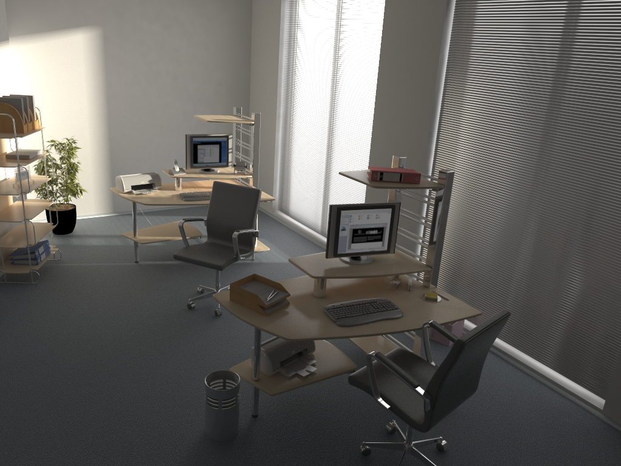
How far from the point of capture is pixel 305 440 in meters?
3.30

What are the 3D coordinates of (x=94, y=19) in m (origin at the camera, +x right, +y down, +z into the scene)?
(-2.53, -2.49, 6.29)

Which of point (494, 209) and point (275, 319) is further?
point (494, 209)

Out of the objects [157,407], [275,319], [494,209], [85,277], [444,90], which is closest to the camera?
[275,319]

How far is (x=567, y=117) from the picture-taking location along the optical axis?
12.2ft

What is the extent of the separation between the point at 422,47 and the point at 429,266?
209 centimetres

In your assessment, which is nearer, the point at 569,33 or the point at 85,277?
the point at 569,33

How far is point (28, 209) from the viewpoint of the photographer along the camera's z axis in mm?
5144

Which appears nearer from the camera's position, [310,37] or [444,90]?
[444,90]

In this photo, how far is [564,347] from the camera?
396 cm

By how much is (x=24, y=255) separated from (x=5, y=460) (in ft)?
8.48

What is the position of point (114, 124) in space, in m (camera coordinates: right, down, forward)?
(-2.47, -1.36, 6.77)

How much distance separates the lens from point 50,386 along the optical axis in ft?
11.9

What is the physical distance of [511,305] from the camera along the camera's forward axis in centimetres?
432

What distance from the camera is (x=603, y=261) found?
11.9ft

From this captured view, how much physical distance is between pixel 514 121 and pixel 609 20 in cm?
90

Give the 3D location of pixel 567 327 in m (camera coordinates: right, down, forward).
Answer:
(1.87, 0.69, 3.92)

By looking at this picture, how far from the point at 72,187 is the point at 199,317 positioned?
263 cm

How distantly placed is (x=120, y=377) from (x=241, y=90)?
482cm

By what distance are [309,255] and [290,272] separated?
1.94m

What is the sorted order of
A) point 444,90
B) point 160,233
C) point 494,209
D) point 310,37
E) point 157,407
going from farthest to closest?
point 310,37
point 160,233
point 444,90
point 494,209
point 157,407

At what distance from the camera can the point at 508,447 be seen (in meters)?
3.35

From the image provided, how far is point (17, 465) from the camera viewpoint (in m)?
2.96
